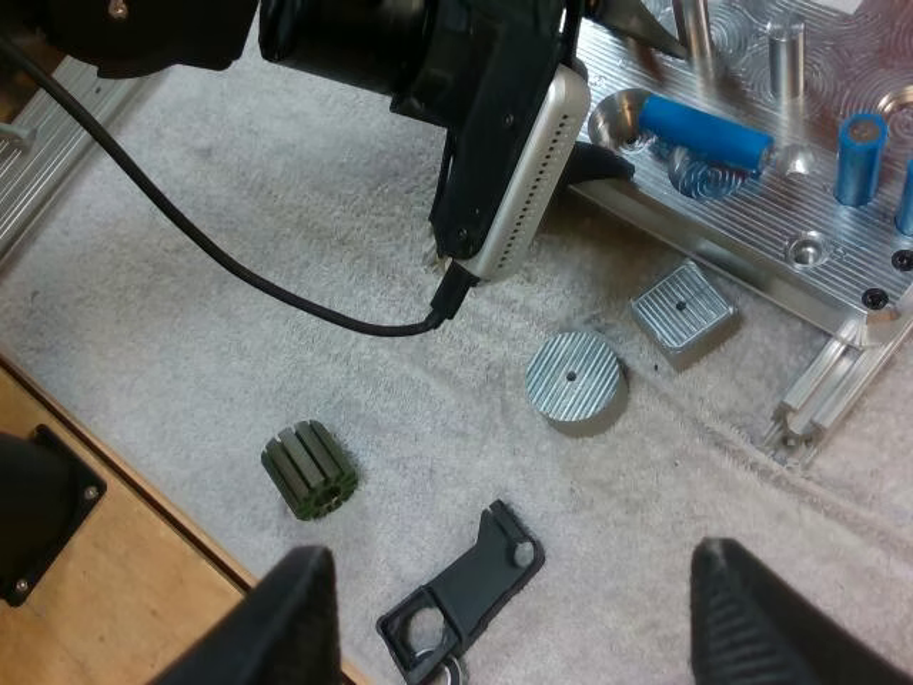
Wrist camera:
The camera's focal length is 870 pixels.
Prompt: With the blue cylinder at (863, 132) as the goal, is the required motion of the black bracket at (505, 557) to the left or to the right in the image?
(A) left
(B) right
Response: B

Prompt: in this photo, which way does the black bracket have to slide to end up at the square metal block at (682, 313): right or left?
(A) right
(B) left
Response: A

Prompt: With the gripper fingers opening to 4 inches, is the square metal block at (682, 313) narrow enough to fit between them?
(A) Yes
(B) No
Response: A

